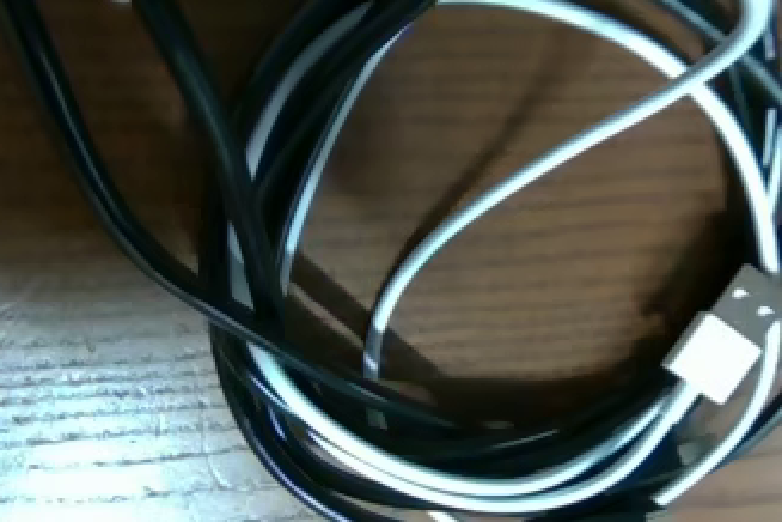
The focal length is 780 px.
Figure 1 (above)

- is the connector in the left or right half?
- Right
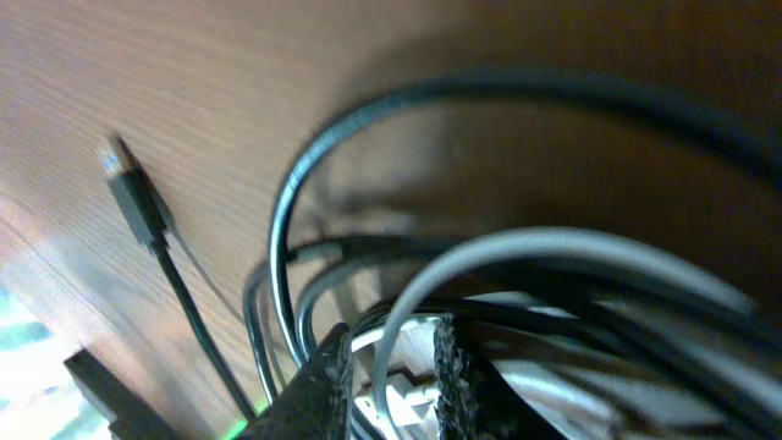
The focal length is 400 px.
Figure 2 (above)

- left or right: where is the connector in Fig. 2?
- Left
